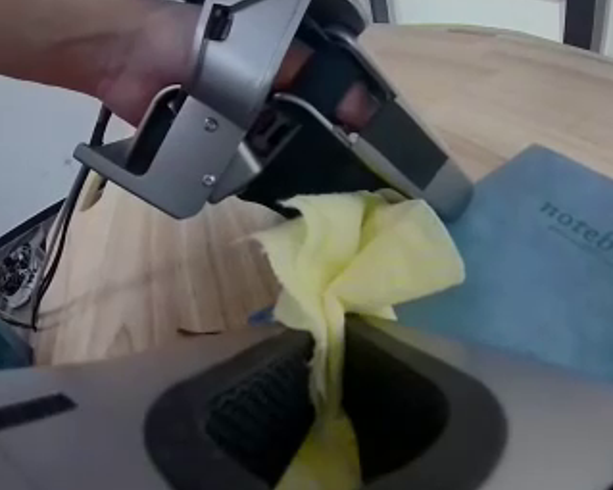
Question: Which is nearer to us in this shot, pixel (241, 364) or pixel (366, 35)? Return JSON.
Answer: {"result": "pixel (241, 364)"}

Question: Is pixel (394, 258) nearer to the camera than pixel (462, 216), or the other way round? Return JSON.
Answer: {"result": "pixel (394, 258)"}

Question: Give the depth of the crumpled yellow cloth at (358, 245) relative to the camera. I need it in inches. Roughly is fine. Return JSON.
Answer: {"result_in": 4}

